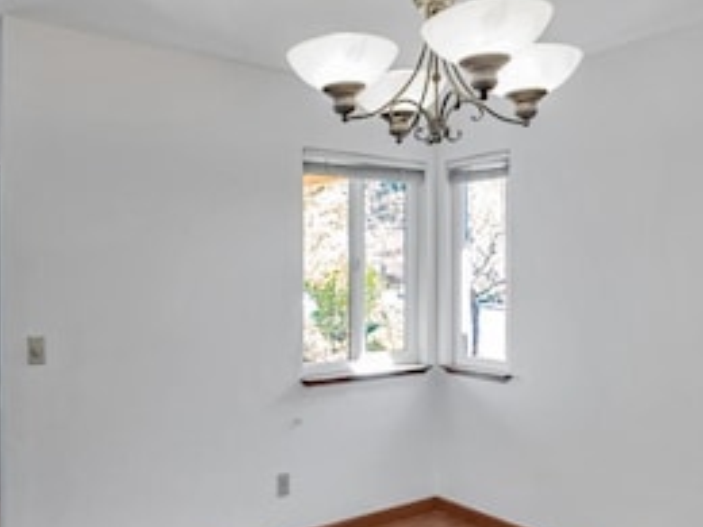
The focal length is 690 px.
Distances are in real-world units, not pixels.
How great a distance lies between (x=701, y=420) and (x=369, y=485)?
63.5 inches

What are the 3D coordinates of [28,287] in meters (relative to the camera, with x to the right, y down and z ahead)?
(-1.31, 0.10, 2.61)

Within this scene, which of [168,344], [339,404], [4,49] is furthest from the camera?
[339,404]

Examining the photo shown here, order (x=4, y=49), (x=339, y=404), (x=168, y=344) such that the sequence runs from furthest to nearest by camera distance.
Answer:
(x=339, y=404) → (x=168, y=344) → (x=4, y=49)

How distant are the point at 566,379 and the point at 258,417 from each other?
1.48m

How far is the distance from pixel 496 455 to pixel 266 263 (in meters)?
1.60

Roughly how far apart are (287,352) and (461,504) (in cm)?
137

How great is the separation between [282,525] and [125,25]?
2.44m

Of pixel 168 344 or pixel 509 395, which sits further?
pixel 509 395

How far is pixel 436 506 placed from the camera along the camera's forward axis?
13.2 feet

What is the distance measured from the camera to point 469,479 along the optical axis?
389 centimetres

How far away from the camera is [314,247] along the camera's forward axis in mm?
3694

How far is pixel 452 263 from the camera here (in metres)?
4.01

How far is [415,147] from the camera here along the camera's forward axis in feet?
12.9

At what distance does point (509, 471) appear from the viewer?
3694mm

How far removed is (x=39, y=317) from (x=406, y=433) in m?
2.14

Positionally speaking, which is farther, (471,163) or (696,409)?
(471,163)

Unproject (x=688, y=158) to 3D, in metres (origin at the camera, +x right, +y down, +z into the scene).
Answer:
(1.34, -0.43, 3.05)

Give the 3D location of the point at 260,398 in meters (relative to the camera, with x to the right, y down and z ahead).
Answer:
(-0.47, 0.66, 3.32)

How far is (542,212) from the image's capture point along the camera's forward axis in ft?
11.6

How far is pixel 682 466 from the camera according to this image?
3058mm

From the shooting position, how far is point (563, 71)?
5.70 feet
